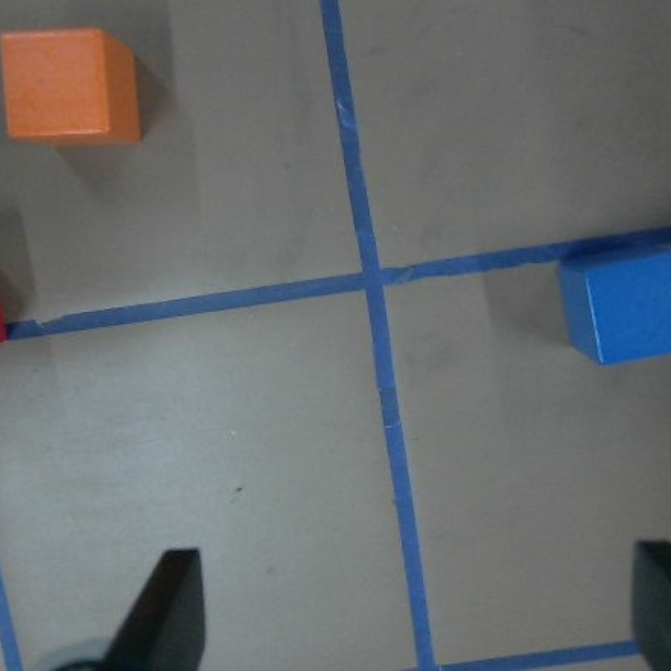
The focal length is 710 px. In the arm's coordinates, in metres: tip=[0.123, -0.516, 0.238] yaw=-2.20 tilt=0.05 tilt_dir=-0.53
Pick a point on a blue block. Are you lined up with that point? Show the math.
Blue block: pixel (626, 297)
Spot straight below the gripper: (385, 382)
Offset right in the image ≈ 0.118 m
Offset up in the image ≈ 0.047 m
Image right, in the arm's axes = (cos(yaw), sin(yaw)) = (cos(-2.20), sin(-2.20)) = (-0.589, -0.808)
Image up, in the arm's axes = (-sin(yaw), cos(yaw)) = (0.808, -0.589)
Move = offset right × image right + offset up × image up = 0.118 × (-0.589, -0.808) + 0.047 × (0.808, -0.589) = (-0.032, -0.123) m
Goal = tip + move = (0.123, -0.516) + (-0.032, -0.123) = (0.091, -0.639) m
Distance to move = √((-0.032)² + (-0.123)²) = 0.127 m
Lined up (within 0.02 m)? 0.127 ≥ 0.02, so no
